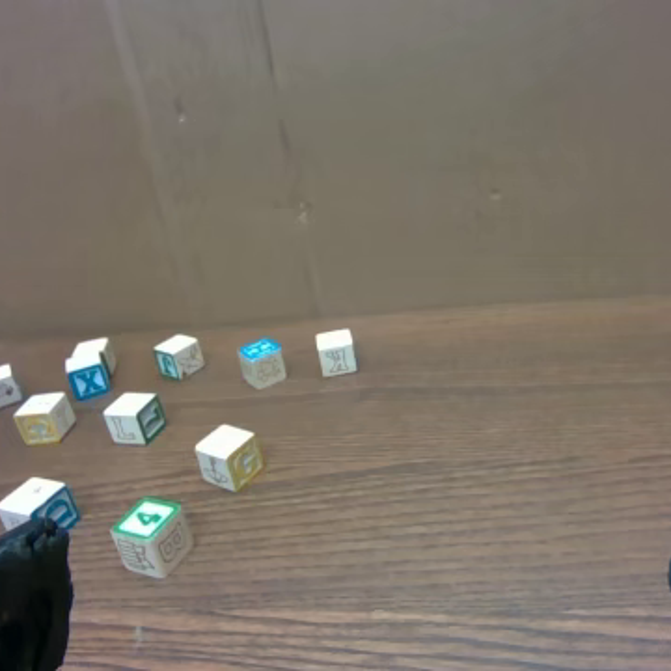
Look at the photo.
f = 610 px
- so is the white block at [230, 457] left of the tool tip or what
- Yes.
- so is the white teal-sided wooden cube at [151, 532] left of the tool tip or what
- Yes.
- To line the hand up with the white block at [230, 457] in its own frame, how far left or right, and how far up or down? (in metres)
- The gripper should go 0.10 m left and 0.17 m down.
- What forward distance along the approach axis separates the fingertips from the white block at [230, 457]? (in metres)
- Around 0.25 m forward.
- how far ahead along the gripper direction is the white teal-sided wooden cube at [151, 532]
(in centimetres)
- Approximately 19 cm.
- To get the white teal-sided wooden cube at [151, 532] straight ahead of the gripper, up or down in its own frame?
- Move down.
